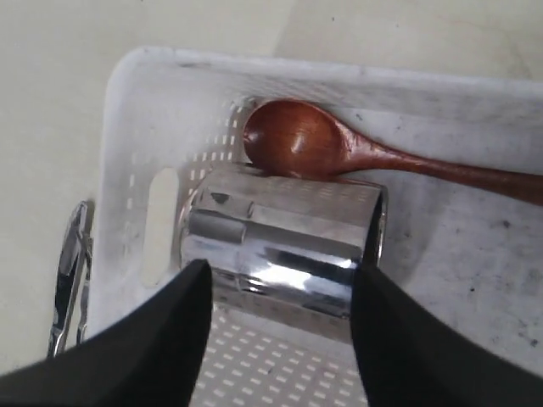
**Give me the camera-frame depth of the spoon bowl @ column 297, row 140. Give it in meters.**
0.196

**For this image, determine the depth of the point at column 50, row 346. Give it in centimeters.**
30.7

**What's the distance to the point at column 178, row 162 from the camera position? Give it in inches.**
7.2

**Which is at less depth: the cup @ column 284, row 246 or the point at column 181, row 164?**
cup @ column 284, row 246

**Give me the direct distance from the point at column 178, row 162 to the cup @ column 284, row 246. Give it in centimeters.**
6.4

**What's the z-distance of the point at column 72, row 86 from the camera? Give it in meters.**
0.270

